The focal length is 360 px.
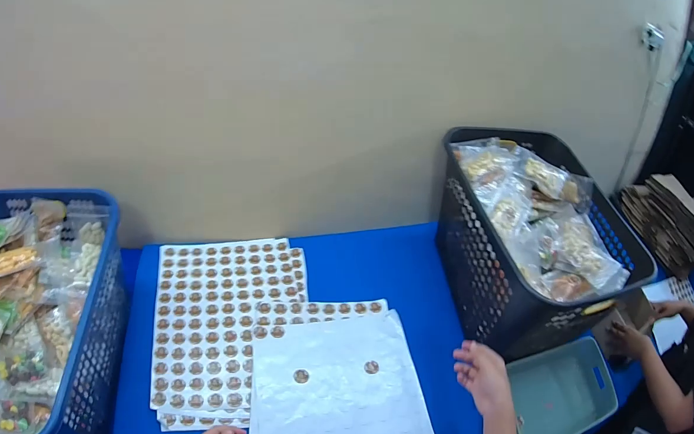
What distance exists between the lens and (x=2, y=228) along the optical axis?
49.7 centimetres

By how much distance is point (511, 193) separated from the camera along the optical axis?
0.81m

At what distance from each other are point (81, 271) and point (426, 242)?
908mm

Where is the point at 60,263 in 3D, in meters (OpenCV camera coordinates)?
(-0.561, 0.113, 0.552)

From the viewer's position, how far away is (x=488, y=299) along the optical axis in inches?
27.43

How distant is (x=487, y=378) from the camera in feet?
1.50

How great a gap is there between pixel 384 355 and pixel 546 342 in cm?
37.5

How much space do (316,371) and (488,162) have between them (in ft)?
2.07

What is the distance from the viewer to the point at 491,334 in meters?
0.70

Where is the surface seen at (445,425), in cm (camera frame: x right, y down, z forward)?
(23.6, 44.9, 67.2)

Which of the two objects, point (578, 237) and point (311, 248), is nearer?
point (578, 237)

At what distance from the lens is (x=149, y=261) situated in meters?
0.86

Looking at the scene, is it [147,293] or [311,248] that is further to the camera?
[311,248]

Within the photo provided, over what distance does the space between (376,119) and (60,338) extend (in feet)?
2.76

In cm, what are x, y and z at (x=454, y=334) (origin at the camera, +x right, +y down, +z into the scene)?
(29.4, 31.0, 89.1)

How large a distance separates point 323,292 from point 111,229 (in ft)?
1.71

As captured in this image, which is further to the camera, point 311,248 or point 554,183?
point 311,248

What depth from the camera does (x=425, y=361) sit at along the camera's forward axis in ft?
2.65

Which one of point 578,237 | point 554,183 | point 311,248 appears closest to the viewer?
point 578,237

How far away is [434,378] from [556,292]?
32.6cm

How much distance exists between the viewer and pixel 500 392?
0.43 meters

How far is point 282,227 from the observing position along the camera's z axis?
3.276 feet

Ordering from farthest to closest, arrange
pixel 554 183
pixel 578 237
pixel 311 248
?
pixel 311 248
pixel 554 183
pixel 578 237
